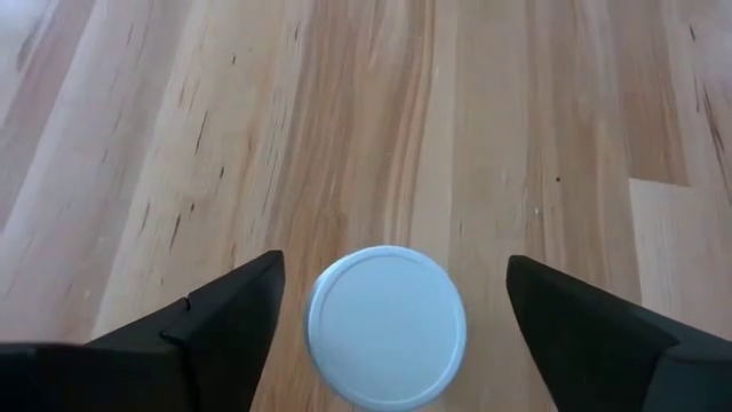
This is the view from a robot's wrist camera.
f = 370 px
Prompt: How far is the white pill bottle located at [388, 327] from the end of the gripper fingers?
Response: About 3.1cm.

